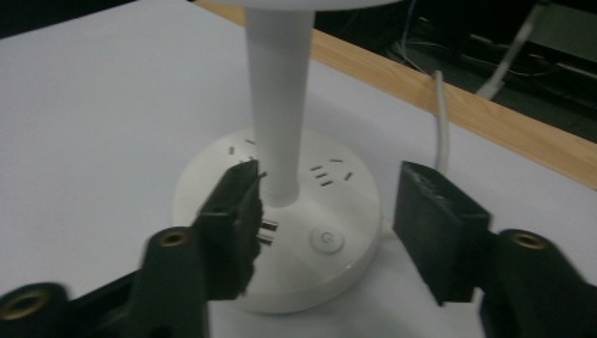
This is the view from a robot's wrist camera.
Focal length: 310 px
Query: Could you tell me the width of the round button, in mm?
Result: Maybe 15 mm.
